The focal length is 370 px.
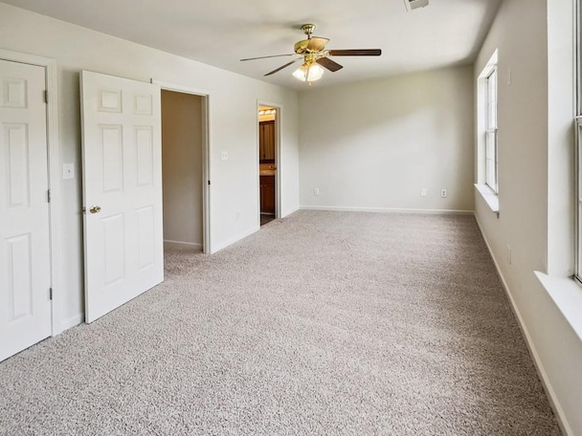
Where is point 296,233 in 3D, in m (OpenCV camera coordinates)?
(0.08, 0.24, 5.72)

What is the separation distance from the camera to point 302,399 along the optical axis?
75.6 inches

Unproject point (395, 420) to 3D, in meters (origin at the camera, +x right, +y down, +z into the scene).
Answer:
(0.49, 0.95, 1.75)

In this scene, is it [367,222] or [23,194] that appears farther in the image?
[367,222]

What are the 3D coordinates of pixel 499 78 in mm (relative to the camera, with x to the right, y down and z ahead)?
(1952, -1306, 3464)

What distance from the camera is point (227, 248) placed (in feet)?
16.6

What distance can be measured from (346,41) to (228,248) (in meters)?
2.93

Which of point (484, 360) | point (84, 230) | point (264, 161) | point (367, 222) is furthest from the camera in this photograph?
point (264, 161)

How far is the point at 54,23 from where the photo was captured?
9.09ft

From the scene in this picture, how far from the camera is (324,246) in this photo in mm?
4963

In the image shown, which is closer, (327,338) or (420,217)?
(327,338)

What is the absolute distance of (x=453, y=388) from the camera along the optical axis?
1953 millimetres

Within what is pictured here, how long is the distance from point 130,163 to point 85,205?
0.57m

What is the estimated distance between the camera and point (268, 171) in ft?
25.2

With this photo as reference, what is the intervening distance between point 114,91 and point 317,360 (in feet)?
8.74

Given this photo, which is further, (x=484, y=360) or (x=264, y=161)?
(x=264, y=161)

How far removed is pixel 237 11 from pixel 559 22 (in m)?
2.25

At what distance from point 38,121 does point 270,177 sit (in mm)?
5191

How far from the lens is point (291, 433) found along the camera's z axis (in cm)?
168

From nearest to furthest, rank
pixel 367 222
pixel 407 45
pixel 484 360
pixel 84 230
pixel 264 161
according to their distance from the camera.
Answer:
pixel 484 360
pixel 84 230
pixel 407 45
pixel 367 222
pixel 264 161

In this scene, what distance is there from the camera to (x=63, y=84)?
2.81 m

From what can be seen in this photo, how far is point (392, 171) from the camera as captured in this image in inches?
277

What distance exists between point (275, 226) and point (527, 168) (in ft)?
14.5
